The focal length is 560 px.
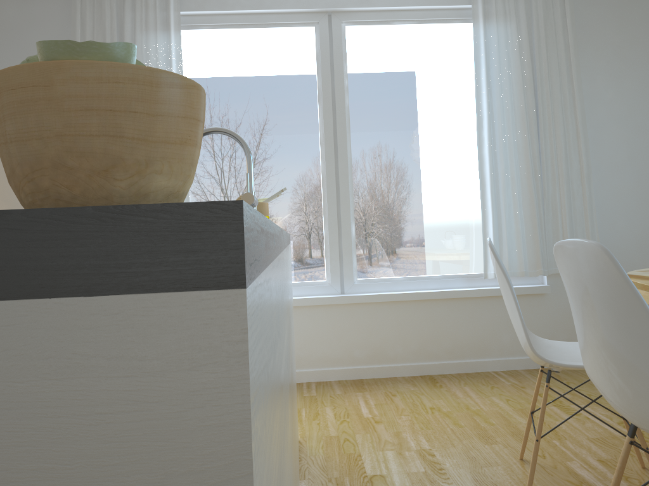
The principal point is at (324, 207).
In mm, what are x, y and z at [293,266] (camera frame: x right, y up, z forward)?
(-206, -396, 3753)

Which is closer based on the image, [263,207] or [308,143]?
[263,207]

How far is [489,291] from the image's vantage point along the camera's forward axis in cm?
367

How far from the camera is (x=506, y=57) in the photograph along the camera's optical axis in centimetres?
372

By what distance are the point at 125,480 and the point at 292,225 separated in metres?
3.53

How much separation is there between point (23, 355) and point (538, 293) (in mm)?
3857

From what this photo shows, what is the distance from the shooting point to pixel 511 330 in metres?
3.71

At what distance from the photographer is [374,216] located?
380cm

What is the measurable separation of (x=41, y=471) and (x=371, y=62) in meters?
3.81

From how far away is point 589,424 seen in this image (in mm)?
2616

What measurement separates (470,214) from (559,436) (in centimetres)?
166

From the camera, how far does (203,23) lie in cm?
378

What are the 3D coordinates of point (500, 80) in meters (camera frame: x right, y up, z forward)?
(1.16, 0.85, 3.71)

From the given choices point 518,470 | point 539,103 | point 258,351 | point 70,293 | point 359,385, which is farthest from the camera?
point 539,103

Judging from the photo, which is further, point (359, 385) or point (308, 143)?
point (308, 143)

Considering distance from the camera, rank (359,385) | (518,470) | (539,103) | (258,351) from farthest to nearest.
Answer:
1. (539,103)
2. (359,385)
3. (518,470)
4. (258,351)

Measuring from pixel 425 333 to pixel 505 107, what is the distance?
5.19ft

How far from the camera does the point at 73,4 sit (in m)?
3.61

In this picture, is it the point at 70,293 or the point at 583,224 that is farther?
the point at 583,224

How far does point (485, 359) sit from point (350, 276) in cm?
104

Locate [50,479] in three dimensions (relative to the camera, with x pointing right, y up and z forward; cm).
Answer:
(-12, -12, 24)

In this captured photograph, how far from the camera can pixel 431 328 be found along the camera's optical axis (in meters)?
3.69

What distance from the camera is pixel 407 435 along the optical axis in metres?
2.59
